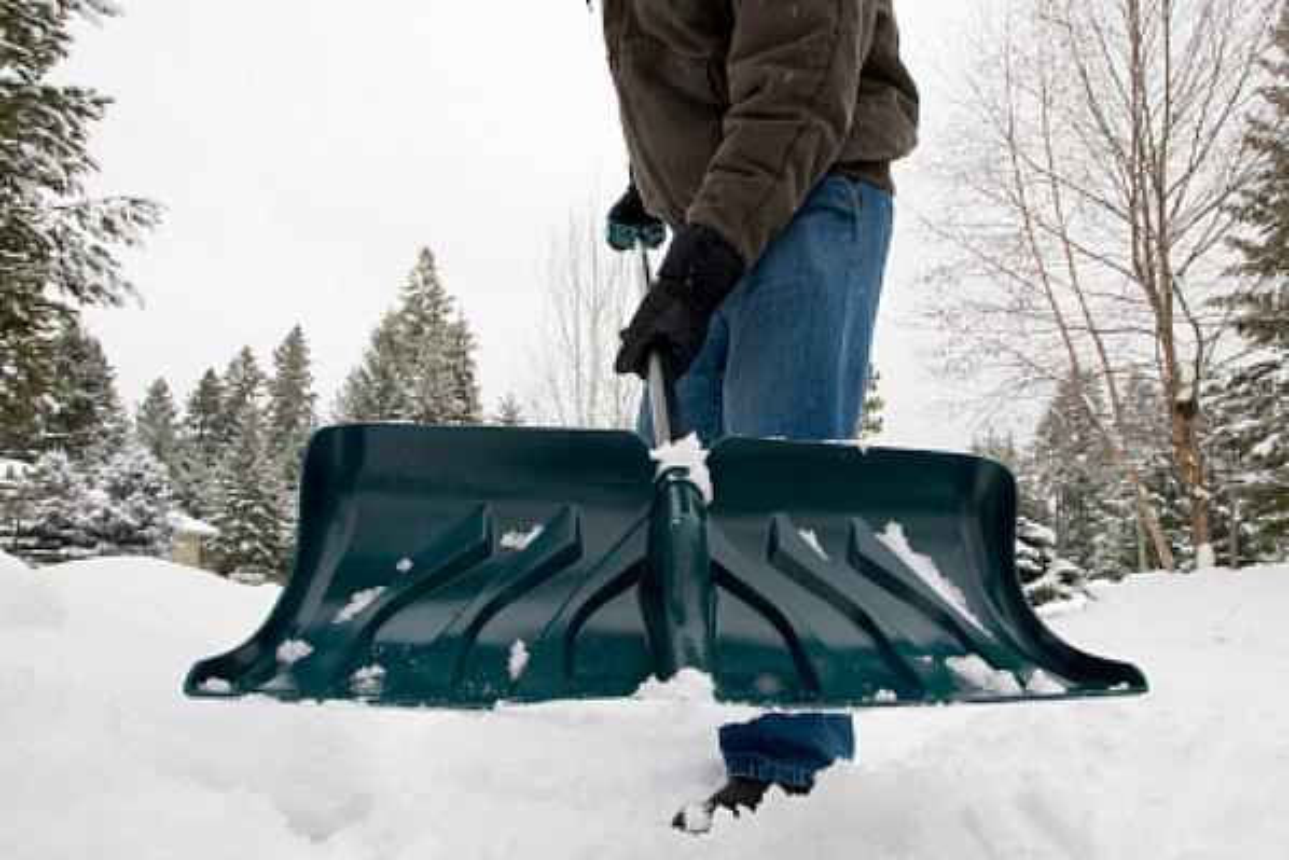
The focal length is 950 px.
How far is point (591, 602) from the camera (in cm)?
109.9
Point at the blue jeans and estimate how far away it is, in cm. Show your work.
Pixel: (792, 397)
Edge pixels: (766, 777), (826, 177)
Span in pixels = sqrt((826 - 766)**2 + (777 - 177)**2) = 603 px
Physical span ~ 87.7 cm
Distance = focal length * physical span / span in pixels = 950 * 87.7 / 603 = 138.2 cm
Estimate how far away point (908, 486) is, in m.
1.252
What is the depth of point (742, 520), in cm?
118.0
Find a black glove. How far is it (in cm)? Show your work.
Pixel: (680, 302)
Edge pixels: (639, 376), (718, 236)
Span in pixels = sqrt((718 - 639)**2 + (376 - 236)**2) = 161 px
Physical span ~ 21.6 cm
Distance = focal length * physical span / span in pixels = 950 * 21.6 / 161 = 127.5 cm
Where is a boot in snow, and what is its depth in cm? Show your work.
Pixel: (729, 800)
Edge pixels: (671, 824), (807, 787)
Span in pixels = sqrt((807 - 671)**2 + (824 - 787)**2) = 141 px
Physical span ~ 19.2 cm
Distance = focal length * physical span / span in pixels = 950 * 19.2 / 141 = 129.4 cm
